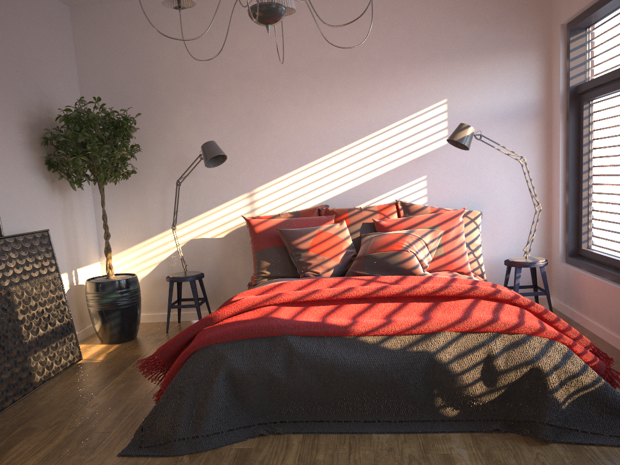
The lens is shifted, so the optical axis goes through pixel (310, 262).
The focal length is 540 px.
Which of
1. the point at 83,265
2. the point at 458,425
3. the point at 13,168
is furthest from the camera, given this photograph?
the point at 83,265

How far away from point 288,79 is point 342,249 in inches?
66.1

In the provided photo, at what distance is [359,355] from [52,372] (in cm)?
234

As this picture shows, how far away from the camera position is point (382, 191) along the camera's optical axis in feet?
15.7

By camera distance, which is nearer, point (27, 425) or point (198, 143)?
point (27, 425)

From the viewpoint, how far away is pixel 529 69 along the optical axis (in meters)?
4.54

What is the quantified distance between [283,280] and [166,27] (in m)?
2.58

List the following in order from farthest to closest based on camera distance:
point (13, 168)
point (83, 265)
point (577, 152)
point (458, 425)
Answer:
point (83, 265)
point (577, 152)
point (13, 168)
point (458, 425)

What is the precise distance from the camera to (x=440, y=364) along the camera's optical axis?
2600 mm

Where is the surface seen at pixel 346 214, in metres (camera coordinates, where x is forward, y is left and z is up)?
(4.55, -0.31, 0.40)

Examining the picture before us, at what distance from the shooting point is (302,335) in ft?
9.06

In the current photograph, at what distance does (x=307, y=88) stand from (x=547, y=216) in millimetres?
2397

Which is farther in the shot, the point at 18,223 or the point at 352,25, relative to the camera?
the point at 352,25

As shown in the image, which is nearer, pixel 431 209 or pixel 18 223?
pixel 18 223

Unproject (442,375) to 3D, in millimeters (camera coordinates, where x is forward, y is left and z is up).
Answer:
(2601, -645, -552)

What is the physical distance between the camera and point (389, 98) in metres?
4.67

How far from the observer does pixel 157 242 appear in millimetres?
5042

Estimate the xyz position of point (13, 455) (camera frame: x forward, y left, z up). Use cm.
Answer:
(264, 146, -95)

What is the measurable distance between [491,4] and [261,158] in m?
2.33

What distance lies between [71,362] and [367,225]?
8.29 feet

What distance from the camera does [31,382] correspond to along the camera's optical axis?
3504 mm

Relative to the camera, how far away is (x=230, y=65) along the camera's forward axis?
15.6 ft

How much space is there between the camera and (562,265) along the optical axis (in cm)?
452
